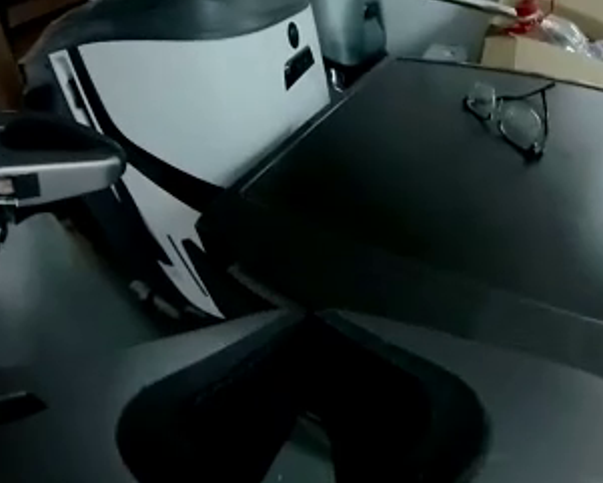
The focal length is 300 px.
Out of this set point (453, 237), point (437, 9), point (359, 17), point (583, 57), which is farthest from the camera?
point (437, 9)

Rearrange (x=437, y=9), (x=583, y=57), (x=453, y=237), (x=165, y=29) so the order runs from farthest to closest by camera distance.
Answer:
(x=437, y=9) > (x=583, y=57) > (x=165, y=29) > (x=453, y=237)

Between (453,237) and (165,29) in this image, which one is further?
(165,29)

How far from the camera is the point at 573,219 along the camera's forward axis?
216 mm

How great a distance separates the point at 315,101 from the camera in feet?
2.08

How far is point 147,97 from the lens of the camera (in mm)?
411

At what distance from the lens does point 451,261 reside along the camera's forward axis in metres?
0.22

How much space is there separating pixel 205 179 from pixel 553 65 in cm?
80.3

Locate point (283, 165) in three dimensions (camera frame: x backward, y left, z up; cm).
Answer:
(-33.3, 2.1, 8.5)

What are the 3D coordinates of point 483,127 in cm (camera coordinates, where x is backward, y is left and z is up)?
(-32.1, -23.1, 13.3)

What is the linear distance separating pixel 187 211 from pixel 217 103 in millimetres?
242

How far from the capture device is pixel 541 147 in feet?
0.91

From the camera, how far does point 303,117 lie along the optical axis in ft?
1.96

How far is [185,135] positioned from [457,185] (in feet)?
1.36

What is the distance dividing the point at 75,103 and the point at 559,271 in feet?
2.43

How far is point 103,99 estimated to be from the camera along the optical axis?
426mm

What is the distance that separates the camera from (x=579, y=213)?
219mm

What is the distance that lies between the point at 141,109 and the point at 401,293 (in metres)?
0.47

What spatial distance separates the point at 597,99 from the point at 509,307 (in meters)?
0.44

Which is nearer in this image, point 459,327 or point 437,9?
point 459,327

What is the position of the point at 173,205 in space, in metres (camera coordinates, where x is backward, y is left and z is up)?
(-0.583, 0.257, 0.064)

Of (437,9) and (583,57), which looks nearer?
(583,57)

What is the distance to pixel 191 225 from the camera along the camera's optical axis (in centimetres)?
61.5
